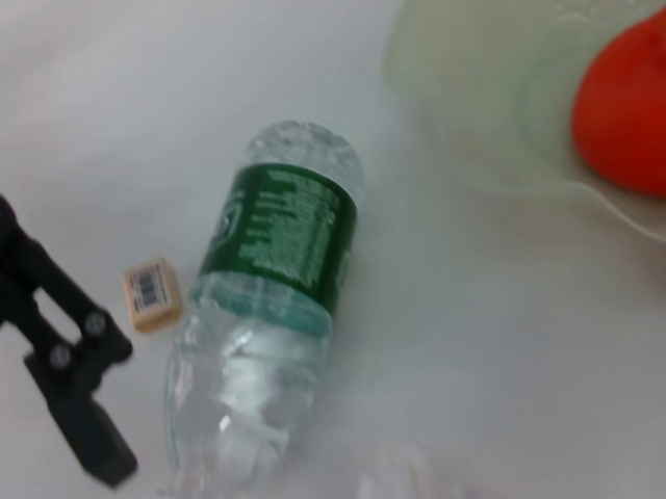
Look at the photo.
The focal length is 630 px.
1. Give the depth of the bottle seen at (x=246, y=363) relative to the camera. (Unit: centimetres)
around 22.6 cm
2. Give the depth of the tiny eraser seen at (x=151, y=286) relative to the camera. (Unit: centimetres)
around 30.2 cm
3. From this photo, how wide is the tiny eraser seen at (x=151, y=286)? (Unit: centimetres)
around 2.4 cm
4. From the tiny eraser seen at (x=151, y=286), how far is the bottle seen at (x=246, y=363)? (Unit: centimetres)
around 9.7 cm
